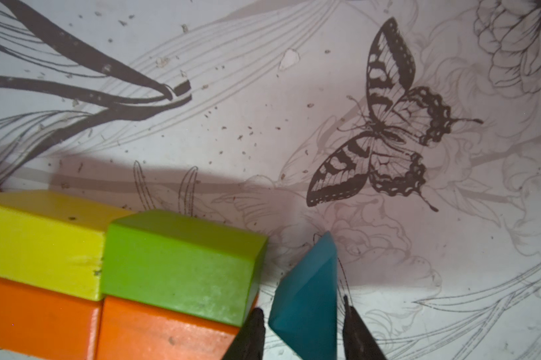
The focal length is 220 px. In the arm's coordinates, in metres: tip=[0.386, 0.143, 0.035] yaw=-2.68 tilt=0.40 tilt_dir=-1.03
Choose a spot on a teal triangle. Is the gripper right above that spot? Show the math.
Teal triangle: pixel (306, 309)
Where the gripper would land: (304, 321)
Offset right in the picture ≈ 0.001 m
Offset up in the picture ≈ 0.007 m
Picture right, in the arm's axes = (cos(yaw), sin(yaw)) = (cos(-2.68), sin(-2.68)) = (-0.895, -0.445)
Picture up, in the arm's axes = (-sin(yaw), cos(yaw)) = (0.445, -0.895)
Move = offset right × picture right + offset up × picture up = 0.001 × (-0.895, -0.445) + 0.007 × (0.445, -0.895) = (0.002, -0.007) m
Target = tip + move = (0.386, 0.143) + (0.002, -0.007) = (0.388, 0.136) m
Distance to move = √(0.002² + (-0.007)²) = 0.007 m
Lined up (within 0.02 m)? 0.007 < 0.02, so yes
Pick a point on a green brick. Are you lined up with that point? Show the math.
Green brick: pixel (183, 265)
Where the gripper would land: (304, 321)
Offset right in the picture ≈ -0.049 m
Offset up in the picture ≈ 0.023 m
Picture right, in the arm's axes = (cos(yaw), sin(yaw)) = (cos(-2.68), sin(-2.68)) = (-0.895, -0.445)
Picture up, in the arm's axes = (-sin(yaw), cos(yaw)) = (0.445, -0.895)
Move = offset right × picture right + offset up × picture up = -0.049 × (-0.895, -0.445) + 0.023 × (0.445, -0.895) = (0.054, 0.001) m
Target = tip + move = (0.386, 0.143) + (0.054, 0.001) = (0.440, 0.144) m
Distance to move = √(0.054² + 0.001²) = 0.054 m
Lined up (within 0.02 m)? 0.054 ≥ 0.02, so no
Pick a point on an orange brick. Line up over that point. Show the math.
Orange brick: pixel (162, 340)
Where the gripper would land: (304, 321)
Offset right in the picture ≈ -0.059 m
Offset up in the picture ≈ -0.007 m
Picture right, in the arm's axes = (cos(yaw), sin(yaw)) = (cos(-2.68), sin(-2.68)) = (-0.895, -0.445)
Picture up, in the arm's axes = (-sin(yaw), cos(yaw)) = (0.445, -0.895)
Move = offset right × picture right + offset up × picture up = -0.059 × (-0.895, -0.445) + (-0.007) × (0.445, -0.895) = (0.050, 0.033) m
Target = tip + move = (0.386, 0.143) + (0.050, 0.033) = (0.436, 0.176) m
Distance to move = √(0.050² + 0.033²) = 0.060 m
Lined up before the move (within 0.02 m)? 0.060 ≥ 0.02, so no
